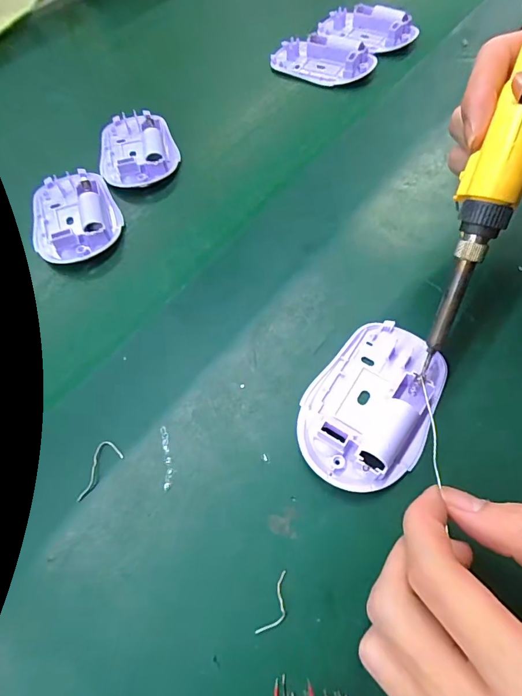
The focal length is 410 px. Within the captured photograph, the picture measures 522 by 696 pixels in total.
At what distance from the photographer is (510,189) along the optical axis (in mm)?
166

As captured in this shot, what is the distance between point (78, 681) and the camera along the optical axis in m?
0.172

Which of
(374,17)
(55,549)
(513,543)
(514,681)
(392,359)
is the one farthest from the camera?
(374,17)

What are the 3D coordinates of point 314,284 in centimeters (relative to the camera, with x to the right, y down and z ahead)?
(3.4, -4.1, 26.4)

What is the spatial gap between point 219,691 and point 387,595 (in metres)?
0.081

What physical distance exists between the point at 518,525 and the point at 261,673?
4.65 inches

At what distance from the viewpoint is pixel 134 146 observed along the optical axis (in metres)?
0.337

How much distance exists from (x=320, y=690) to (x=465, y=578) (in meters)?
0.082

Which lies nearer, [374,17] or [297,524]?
[297,524]

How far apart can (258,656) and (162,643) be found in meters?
0.041

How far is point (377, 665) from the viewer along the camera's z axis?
0.149m

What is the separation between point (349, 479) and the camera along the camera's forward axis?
0.201 meters

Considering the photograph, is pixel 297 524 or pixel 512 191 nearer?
pixel 512 191

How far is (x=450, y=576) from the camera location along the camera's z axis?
0.135m

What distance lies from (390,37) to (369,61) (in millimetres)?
40

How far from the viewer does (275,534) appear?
195mm

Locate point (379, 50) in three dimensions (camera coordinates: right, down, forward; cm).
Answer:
(11.3, -28.5, 39.7)

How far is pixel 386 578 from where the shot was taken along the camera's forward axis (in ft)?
0.501

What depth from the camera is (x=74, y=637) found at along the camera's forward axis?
0.592ft

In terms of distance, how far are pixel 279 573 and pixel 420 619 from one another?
6.6 centimetres

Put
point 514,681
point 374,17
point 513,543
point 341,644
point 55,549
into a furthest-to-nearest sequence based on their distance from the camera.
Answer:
point 374,17 → point 55,549 → point 341,644 → point 513,543 → point 514,681

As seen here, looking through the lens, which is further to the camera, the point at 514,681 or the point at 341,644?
the point at 341,644

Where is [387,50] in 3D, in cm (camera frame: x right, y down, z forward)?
(11.9, -28.0, 39.0)
